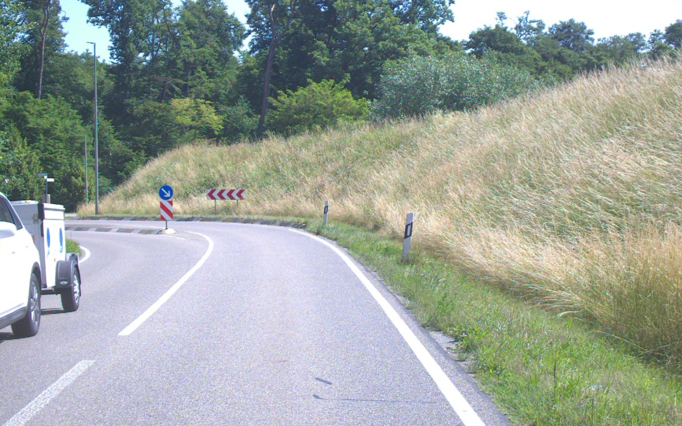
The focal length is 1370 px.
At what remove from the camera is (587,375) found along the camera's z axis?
9808 millimetres

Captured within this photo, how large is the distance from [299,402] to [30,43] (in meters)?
37.8

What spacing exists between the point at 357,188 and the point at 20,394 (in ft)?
159

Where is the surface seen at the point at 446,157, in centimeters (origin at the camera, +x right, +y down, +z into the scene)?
(389, -207, 5081)

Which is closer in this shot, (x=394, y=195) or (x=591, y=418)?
(x=591, y=418)

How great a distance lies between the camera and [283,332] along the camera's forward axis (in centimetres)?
1416

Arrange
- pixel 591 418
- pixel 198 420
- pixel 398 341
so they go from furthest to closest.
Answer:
pixel 398 341
pixel 198 420
pixel 591 418

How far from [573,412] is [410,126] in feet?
191

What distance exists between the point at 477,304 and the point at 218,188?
52715 mm

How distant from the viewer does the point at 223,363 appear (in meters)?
11.9

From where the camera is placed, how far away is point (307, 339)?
13530 millimetres

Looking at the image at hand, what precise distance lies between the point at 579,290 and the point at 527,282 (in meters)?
3.10

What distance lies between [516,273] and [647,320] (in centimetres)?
659

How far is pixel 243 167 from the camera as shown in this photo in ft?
256

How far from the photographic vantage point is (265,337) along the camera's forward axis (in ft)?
45.1

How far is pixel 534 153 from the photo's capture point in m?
33.2

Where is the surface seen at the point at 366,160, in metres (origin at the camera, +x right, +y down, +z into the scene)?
(1.18, -2.39, 63.10)

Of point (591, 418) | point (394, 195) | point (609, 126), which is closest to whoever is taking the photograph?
point (591, 418)

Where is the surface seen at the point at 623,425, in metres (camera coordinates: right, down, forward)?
(1.64, 1.22, 7.97)

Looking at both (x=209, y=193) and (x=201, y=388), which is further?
(x=209, y=193)

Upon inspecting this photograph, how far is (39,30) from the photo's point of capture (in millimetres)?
46982

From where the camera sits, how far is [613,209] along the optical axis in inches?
853

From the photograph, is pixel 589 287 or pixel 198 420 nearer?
pixel 198 420
